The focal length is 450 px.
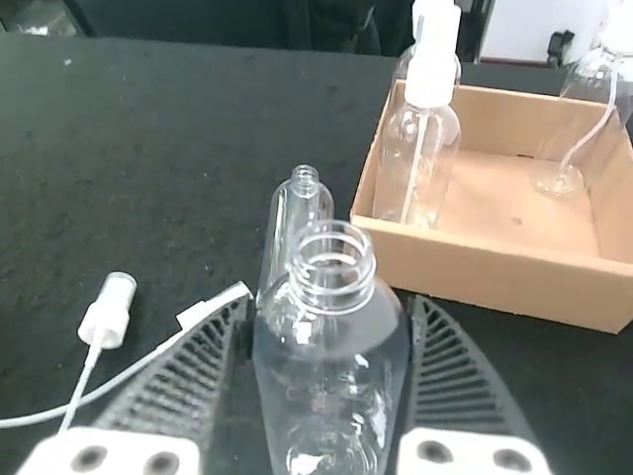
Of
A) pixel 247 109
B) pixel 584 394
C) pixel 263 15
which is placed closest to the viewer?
pixel 584 394

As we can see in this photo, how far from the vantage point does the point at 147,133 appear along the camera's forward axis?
0.383m

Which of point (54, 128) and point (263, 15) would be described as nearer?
point (54, 128)

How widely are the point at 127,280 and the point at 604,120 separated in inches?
12.39

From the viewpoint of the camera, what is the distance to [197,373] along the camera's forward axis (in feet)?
0.315

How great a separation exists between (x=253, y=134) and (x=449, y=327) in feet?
0.969

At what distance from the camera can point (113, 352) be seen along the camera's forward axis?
25.6 centimetres

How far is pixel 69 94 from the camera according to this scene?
0.437 metres

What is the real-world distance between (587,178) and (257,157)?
0.786ft

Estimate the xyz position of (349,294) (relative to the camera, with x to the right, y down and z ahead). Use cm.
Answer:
(0.9, 1.5, 10.6)

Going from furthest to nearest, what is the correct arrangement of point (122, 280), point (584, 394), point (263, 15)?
1. point (263, 15)
2. point (122, 280)
3. point (584, 394)

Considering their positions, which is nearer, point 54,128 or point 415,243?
point 415,243

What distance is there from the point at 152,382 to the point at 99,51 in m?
0.498

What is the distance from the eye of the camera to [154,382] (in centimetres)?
9.1

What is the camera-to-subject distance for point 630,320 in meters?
0.235

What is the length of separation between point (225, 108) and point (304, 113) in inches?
2.82

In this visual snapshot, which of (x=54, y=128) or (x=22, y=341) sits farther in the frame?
(x=54, y=128)

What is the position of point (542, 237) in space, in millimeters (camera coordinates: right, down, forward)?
(150, 3, 292)

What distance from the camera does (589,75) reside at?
0.274 meters

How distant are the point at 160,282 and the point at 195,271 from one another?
0.073 feet

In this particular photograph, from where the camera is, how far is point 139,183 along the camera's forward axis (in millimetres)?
342

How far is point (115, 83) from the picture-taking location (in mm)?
444

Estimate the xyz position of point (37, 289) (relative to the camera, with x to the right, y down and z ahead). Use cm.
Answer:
(-17.5, 3.6, 28.7)
